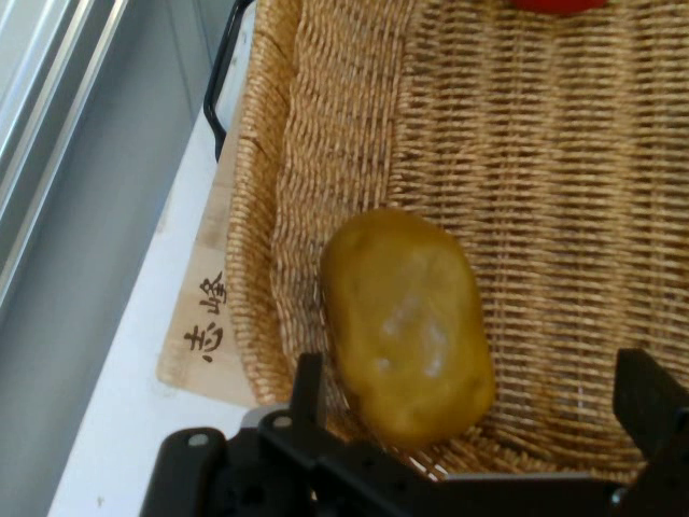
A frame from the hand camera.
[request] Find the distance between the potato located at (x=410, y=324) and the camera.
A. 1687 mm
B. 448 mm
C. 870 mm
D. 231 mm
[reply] D. 231 mm
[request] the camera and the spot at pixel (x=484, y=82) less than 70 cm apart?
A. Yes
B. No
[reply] A. Yes
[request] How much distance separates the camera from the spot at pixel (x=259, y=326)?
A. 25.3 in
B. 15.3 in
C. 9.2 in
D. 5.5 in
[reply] C. 9.2 in
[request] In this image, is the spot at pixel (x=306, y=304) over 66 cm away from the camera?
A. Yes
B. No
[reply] B. No
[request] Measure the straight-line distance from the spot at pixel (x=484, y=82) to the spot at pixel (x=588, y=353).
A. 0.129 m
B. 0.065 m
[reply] A. 0.129 m
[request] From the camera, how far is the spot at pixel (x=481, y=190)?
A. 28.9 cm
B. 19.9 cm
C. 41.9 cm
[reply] A. 28.9 cm
